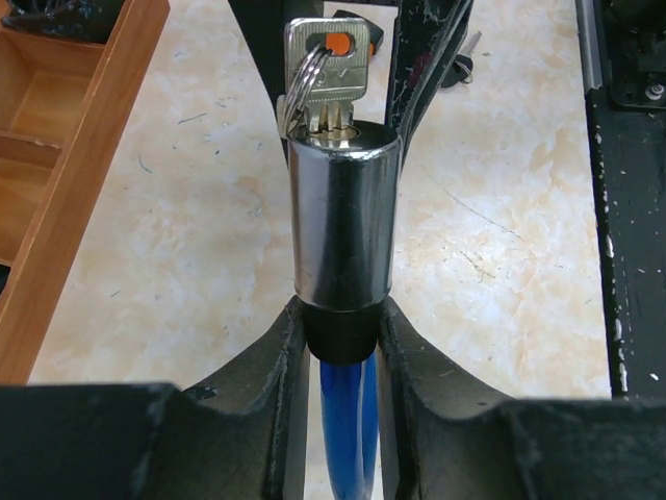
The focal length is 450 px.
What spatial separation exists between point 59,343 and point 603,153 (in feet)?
1.453

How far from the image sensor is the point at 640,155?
0.361 metres

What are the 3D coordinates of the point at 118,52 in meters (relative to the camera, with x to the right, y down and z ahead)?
(-0.162, -0.149, 0.341)

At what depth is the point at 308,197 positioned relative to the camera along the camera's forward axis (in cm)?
9.4

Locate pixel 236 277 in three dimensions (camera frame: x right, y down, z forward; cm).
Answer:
(-7.1, 2.0, 33.4)

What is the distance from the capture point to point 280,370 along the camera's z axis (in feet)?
0.290

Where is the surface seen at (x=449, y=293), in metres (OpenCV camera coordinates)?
(0.086, 0.032, 0.331)

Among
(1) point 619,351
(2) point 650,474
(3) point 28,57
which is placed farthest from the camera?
(3) point 28,57

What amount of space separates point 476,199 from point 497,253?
4.7 cm

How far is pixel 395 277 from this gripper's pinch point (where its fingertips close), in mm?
190

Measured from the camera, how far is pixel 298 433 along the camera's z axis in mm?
103

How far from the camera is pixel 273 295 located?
331mm

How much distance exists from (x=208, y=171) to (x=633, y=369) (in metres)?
0.350

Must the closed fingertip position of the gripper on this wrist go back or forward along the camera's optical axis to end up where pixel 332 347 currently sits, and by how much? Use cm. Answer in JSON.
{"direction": "back", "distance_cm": 3.5}

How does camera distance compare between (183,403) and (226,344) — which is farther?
(226,344)

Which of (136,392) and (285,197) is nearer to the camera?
(136,392)

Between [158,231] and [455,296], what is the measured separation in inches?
9.00

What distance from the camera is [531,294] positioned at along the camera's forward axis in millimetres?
331

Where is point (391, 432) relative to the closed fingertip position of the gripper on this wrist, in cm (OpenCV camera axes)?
(0.9, 2.0, -5.3)

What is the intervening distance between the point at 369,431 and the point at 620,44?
414mm

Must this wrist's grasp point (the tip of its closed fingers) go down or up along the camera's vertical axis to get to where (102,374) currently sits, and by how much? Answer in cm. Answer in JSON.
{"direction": "down", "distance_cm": 6.7}

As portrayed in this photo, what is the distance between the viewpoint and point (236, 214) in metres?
0.349

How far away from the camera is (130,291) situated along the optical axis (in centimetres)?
33.1

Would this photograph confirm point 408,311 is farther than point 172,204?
No

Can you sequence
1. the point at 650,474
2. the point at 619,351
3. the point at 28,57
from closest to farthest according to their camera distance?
the point at 650,474
the point at 619,351
the point at 28,57

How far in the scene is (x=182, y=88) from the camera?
38.2 cm

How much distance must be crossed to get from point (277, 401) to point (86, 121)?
0.318 metres
